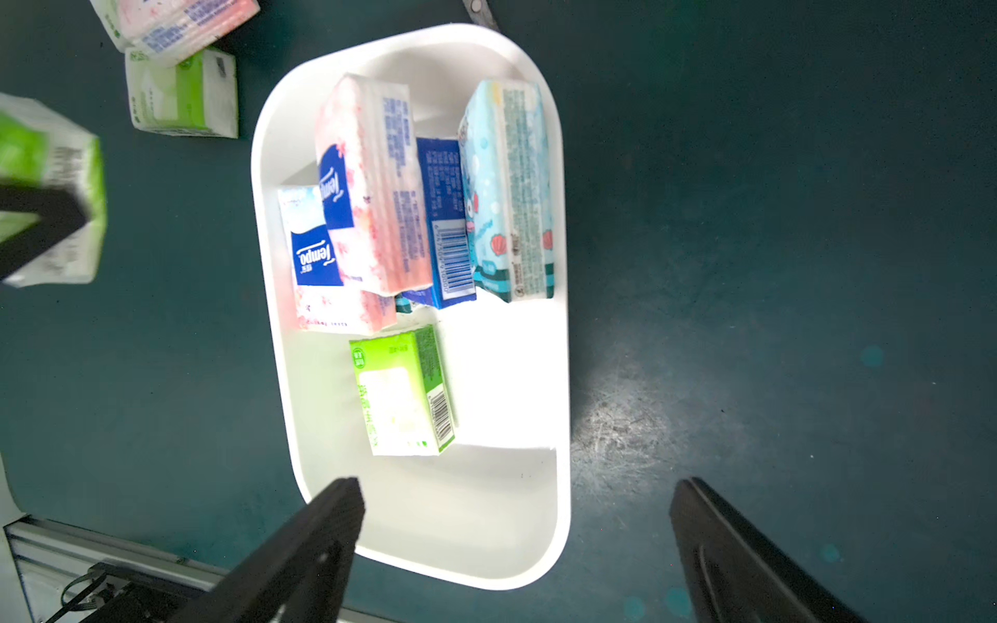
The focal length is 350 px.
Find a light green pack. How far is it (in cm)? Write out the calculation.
Pixel: (396, 362)
Edge pixels: (391, 336), (416, 455)
Apparent span = sqrt((416 - 391)^2 + (455 - 336)^2) = 122 px
Actual span: about 7.3 cm
Depth = focal length * actual span / apparent span = 350 * 7.3 / 122 = 20.9 cm
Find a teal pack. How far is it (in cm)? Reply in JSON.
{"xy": [503, 128], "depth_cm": 12.6}
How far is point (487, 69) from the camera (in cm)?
15.3
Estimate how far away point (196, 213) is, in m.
0.298
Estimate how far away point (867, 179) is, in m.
0.164
